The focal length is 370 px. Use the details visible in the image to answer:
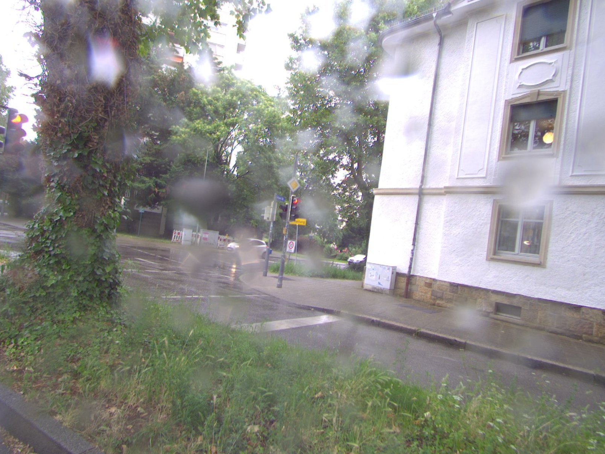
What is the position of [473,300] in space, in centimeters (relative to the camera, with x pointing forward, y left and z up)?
(1179, -528, -219)

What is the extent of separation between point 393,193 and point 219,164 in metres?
26.3

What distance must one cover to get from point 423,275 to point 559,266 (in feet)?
13.1

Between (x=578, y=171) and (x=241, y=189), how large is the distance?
27.1m

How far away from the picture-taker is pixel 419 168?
14.0 m

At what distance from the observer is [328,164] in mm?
22166

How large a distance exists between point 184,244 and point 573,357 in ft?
92.9

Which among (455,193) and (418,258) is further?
(418,258)

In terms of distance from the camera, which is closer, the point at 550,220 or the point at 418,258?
the point at 550,220

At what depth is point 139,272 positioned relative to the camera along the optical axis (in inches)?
220

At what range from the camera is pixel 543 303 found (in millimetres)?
10507

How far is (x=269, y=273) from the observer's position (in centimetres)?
1838

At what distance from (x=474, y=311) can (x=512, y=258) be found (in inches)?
73.9

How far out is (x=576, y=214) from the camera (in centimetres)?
1035

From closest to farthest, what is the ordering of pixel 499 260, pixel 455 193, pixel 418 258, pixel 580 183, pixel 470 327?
pixel 470 327 → pixel 580 183 → pixel 499 260 → pixel 455 193 → pixel 418 258

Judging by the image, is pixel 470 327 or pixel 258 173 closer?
pixel 470 327

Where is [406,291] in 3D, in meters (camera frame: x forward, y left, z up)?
(13.53, -3.71, -2.24)

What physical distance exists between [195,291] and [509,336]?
7.75m

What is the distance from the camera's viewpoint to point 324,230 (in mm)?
68911

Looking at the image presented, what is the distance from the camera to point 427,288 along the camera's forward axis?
1312cm

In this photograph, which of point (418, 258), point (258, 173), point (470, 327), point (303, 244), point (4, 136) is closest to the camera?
point (4, 136)

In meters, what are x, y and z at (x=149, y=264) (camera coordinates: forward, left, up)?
(14.05, 5.91, -1.38)

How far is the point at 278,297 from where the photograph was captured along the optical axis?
36.8 feet
